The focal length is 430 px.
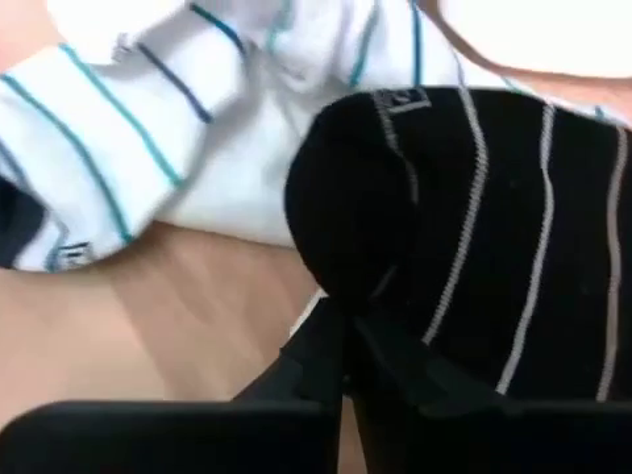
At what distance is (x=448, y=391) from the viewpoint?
0.061 m

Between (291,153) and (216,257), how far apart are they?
0.038 m

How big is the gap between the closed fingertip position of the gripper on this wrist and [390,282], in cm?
1.6

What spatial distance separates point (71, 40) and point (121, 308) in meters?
0.083

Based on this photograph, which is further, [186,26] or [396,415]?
[186,26]

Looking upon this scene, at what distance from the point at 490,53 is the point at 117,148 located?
0.128 m

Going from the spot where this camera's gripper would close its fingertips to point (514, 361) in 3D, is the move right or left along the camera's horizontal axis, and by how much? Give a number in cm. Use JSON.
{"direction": "right", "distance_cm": 4.6}

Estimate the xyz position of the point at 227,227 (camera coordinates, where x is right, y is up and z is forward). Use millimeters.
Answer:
(-26, 3, 124)

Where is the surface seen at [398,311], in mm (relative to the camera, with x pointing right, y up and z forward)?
(22, -20, 114)

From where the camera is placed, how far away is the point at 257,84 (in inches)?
5.08

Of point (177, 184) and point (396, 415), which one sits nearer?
point (396, 415)

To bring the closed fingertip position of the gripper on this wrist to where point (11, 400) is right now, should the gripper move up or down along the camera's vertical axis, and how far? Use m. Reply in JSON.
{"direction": "down", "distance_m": 0.024}

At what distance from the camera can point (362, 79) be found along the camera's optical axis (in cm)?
13.0

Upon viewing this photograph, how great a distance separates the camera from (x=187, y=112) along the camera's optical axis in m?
0.122

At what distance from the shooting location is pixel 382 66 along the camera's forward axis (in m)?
0.131

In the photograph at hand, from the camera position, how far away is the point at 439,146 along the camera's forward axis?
122 millimetres

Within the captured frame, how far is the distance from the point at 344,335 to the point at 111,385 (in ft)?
0.234

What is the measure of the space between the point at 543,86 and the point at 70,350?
0.579 ft

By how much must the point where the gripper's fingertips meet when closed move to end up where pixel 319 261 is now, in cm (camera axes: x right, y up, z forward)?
(-0.6, 1.4, 0.6)

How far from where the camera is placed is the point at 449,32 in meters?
0.153

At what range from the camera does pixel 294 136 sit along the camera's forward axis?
0.422 feet

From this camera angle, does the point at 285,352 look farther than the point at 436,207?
No

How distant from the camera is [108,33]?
121mm

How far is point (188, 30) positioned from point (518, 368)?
13.2cm

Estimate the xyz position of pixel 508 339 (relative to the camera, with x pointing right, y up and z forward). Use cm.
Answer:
(5.2, -2.8, 11.6)
